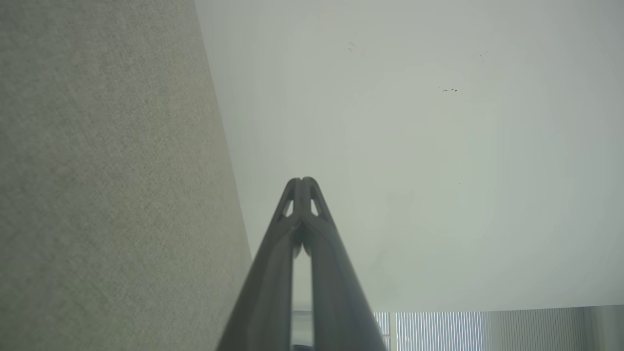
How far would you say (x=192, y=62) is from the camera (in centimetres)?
28.7

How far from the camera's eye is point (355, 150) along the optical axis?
694 mm

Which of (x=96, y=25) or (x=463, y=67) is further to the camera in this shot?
(x=463, y=67)

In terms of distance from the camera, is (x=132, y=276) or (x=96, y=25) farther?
(x=132, y=276)

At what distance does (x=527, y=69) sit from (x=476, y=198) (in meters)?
0.425

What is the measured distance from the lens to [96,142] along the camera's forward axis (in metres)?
0.152

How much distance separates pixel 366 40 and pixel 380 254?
808 mm

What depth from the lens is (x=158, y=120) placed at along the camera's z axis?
0.710 ft

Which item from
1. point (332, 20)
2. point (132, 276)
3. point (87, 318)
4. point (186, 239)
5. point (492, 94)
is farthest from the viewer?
point (492, 94)

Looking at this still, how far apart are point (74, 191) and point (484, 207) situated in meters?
1.038

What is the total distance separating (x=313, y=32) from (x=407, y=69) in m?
0.240

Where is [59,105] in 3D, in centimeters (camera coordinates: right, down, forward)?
(-14.2, -3.5, 12.8)

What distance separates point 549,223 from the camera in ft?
2.777

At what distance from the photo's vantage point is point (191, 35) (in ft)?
0.945

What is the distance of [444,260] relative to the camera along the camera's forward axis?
986 millimetres

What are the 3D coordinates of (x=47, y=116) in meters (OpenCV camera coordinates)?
(-0.143, -0.028, 0.122)

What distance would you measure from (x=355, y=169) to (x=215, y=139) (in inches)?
18.70

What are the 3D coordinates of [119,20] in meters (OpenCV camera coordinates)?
(-0.141, -0.110, 0.169)

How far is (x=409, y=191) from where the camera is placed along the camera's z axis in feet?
2.570

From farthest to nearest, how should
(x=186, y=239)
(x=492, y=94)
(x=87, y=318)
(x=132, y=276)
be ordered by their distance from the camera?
(x=492, y=94)
(x=186, y=239)
(x=132, y=276)
(x=87, y=318)

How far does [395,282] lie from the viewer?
39.66 inches

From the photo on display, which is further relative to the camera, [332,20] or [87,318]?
[332,20]

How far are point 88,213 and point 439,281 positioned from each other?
3.899ft
